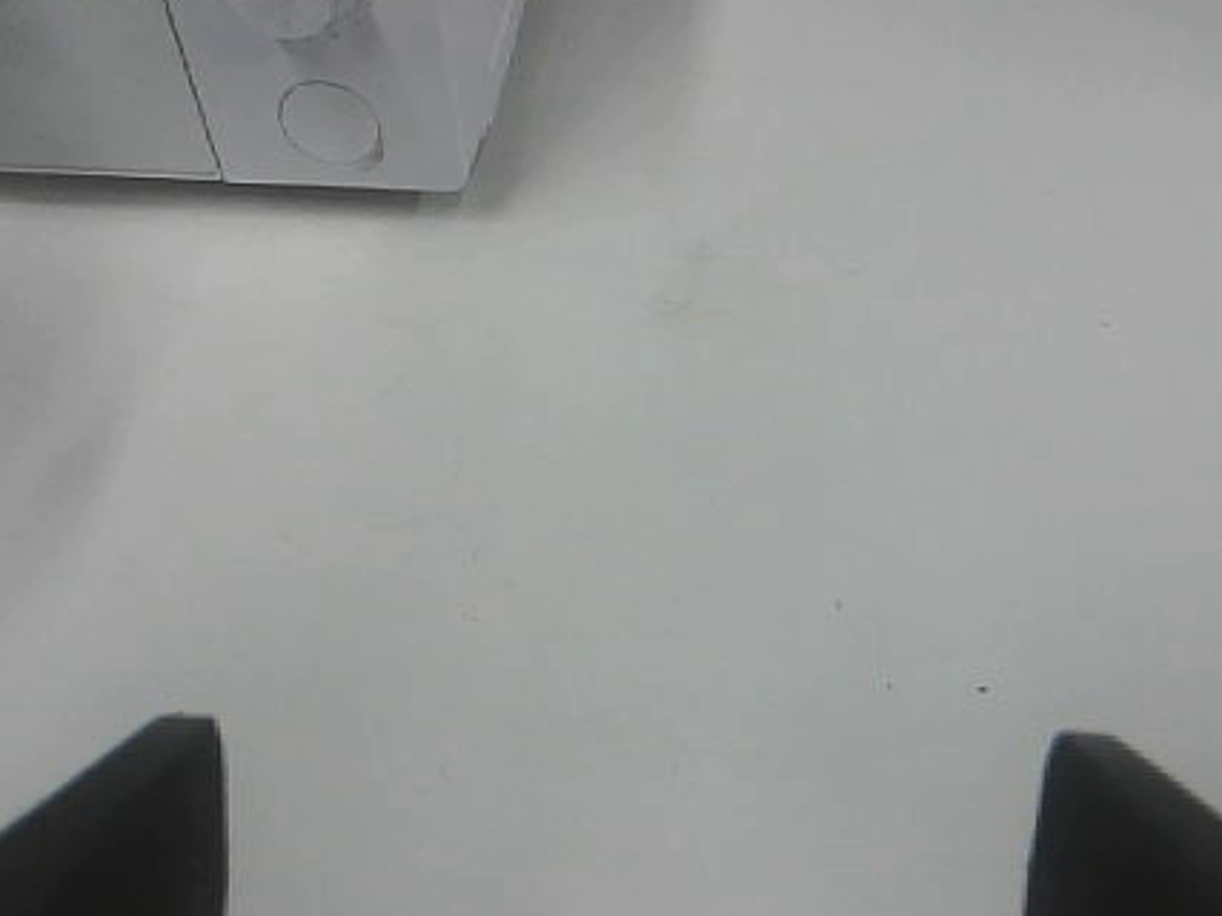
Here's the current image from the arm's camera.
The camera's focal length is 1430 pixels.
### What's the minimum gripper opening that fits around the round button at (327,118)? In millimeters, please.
35

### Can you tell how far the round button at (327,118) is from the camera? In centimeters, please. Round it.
51

